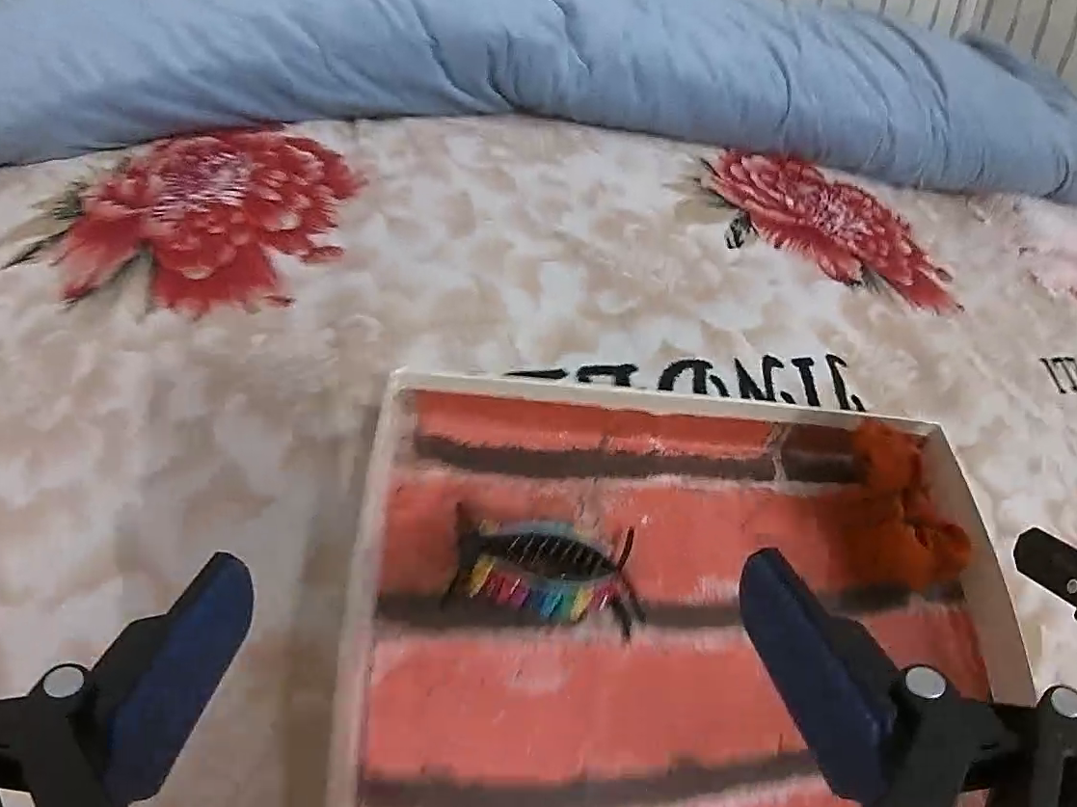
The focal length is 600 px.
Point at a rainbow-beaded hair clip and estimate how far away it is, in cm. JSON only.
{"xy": [543, 567], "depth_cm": 22.5}
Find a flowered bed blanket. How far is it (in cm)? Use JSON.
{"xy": [8, 401], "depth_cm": 26.7}
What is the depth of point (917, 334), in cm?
38.9
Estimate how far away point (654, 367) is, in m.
0.34
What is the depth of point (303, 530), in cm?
24.7
